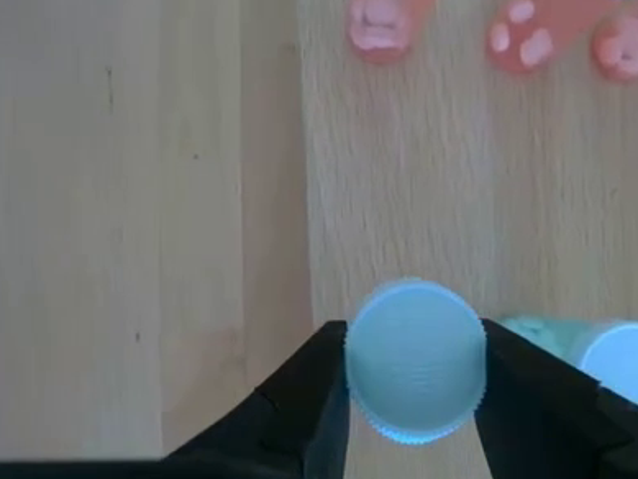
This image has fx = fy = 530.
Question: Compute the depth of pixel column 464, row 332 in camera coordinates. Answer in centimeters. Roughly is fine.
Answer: 9

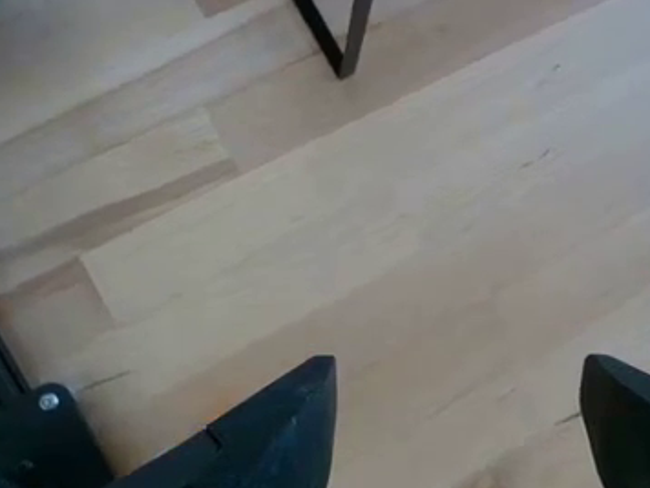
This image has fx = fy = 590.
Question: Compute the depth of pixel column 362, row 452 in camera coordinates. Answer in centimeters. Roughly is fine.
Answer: 37

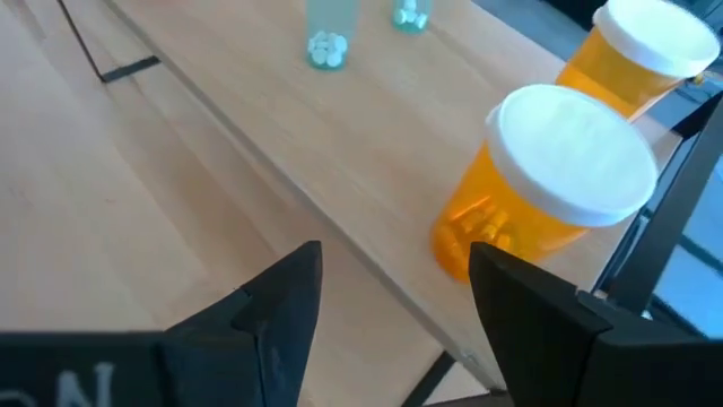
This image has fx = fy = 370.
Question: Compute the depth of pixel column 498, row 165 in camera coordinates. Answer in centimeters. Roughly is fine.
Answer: 11

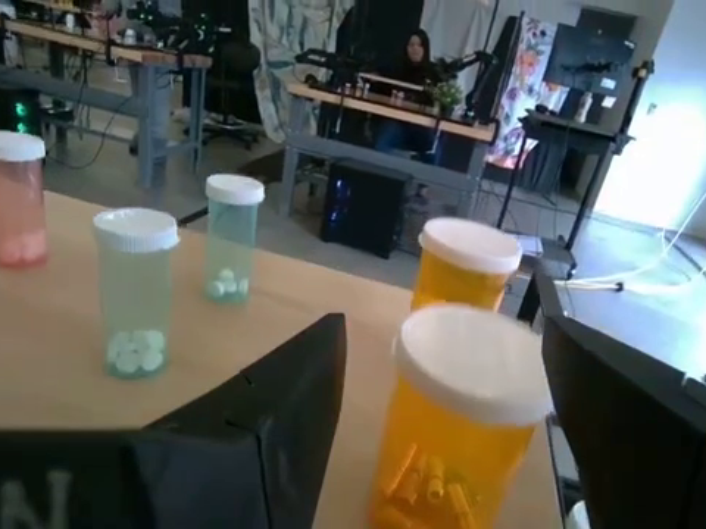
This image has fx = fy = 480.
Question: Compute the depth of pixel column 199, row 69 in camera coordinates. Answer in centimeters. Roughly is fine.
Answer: 342

